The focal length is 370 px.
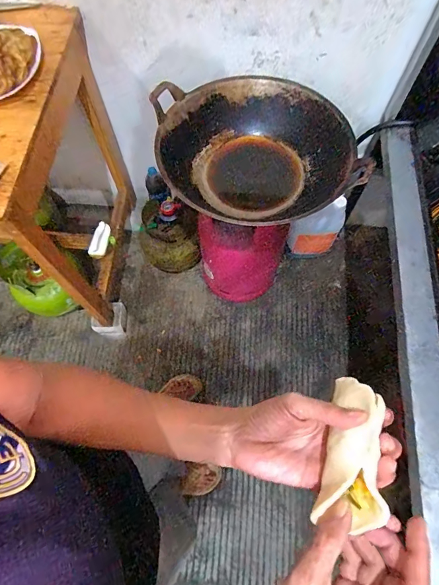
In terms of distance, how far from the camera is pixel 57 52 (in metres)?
0.79

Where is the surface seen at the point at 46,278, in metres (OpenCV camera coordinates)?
(-0.584, -0.046, 1.244)

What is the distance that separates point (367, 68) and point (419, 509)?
974mm

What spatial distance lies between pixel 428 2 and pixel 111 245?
44.32 inches

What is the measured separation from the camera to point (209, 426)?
1.086ft

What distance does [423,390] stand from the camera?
0.75m

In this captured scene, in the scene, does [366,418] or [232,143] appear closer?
[366,418]

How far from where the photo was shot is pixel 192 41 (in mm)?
908

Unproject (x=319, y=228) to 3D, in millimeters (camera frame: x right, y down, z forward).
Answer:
(349, -224, 1290)

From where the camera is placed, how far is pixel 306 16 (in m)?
0.82

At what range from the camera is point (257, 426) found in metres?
0.31

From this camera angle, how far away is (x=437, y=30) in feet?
2.58

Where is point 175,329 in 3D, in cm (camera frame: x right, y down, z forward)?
(-17.5, 14.8, 146.1)

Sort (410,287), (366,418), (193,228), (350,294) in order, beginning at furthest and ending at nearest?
(350,294), (193,228), (410,287), (366,418)

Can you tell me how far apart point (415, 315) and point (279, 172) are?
0.52 meters

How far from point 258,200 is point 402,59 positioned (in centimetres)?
46.8

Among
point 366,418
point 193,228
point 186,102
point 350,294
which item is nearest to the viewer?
point 366,418

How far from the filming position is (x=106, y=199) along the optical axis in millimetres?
1479

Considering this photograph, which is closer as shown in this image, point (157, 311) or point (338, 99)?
point (338, 99)

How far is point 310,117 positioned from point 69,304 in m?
0.99

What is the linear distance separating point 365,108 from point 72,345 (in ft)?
4.23

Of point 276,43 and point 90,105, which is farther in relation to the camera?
point 90,105

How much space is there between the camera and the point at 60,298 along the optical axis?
4.266ft
